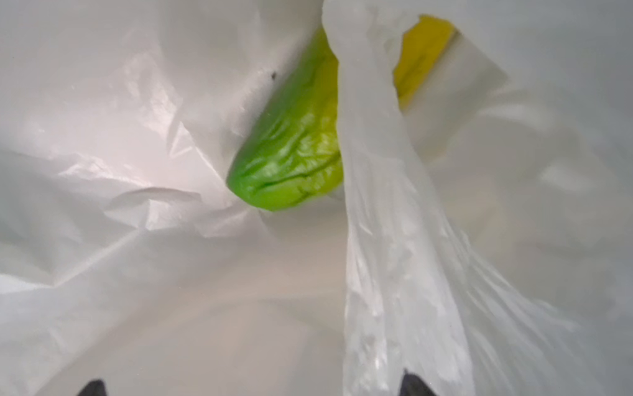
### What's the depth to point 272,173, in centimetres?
The camera is 18.4 centimeters from point 272,173.

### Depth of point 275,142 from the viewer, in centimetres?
Roughly 18.2 centimeters.

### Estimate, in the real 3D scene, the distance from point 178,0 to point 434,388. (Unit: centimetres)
They're about 22.1 centimeters apart.

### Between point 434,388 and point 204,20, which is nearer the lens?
Point 204,20 is in front.

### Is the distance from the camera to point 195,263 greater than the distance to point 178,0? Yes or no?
Yes

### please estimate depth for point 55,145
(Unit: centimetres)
I'd say 21.0 centimeters.

